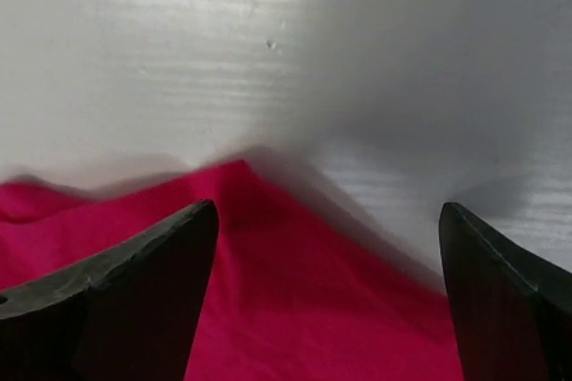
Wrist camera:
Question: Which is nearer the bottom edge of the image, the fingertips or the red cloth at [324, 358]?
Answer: the red cloth at [324, 358]

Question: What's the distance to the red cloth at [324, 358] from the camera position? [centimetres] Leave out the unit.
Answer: 17.9

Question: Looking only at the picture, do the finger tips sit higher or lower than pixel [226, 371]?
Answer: higher

